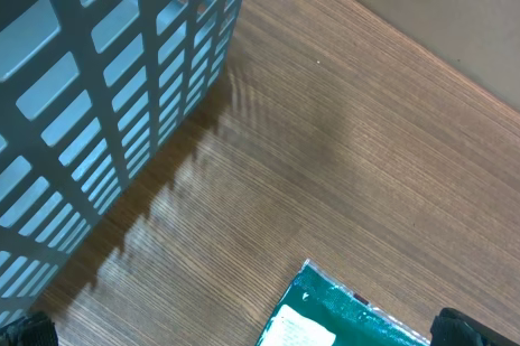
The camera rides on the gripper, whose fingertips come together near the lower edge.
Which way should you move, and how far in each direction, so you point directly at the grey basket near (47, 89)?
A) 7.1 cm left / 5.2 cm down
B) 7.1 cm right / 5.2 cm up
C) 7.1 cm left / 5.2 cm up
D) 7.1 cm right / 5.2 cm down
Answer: C)
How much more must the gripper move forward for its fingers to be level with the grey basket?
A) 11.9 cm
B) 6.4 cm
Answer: B)
